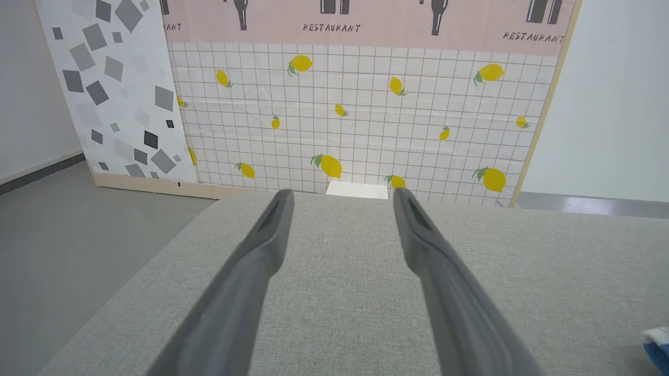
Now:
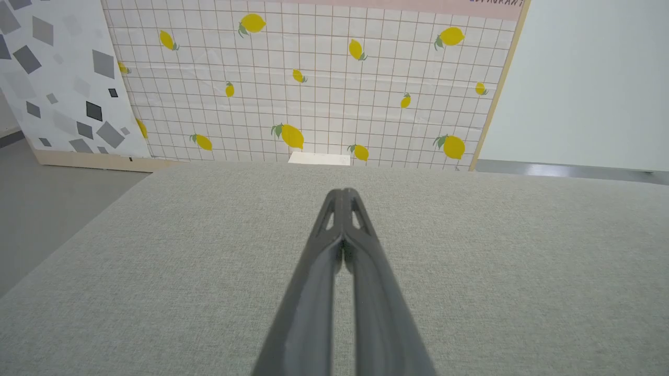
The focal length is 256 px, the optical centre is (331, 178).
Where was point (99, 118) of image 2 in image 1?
[155, 146]
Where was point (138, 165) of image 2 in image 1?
[185, 190]
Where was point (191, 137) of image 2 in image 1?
[236, 165]
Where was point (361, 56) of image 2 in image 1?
[401, 92]
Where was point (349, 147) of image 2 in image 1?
[386, 177]
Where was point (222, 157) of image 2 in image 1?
[263, 184]
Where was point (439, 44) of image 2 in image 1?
[478, 79]
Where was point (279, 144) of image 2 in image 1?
[318, 173]
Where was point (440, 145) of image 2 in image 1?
[479, 177]
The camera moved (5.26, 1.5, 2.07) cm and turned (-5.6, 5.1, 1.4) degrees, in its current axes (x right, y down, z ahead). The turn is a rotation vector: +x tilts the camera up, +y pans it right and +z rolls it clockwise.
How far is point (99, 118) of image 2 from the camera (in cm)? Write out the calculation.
In image 1: (155, 146)
Lens distortion: too large to triangulate
Depth ≈ 92.2 cm
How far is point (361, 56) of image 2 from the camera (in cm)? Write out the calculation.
In image 1: (401, 92)
Lens distortion: small
Without the rotation = (401, 92) rotated by (5.6, -5.1, -1.4) degrees = (377, 64)
Disparity in x = 377 − 361 = 16 px
Pixels from centre = 377 − 331 = 46 px
Depth = (focal length × move right − pixels from centre × move ahead) ÷ disparity = (256 × 5.26 − 46 × 2.07) ÷ 16 = (1346.56 − 95.22) ÷ 16 = 1251.34 ÷ 16 = 78.2 cm
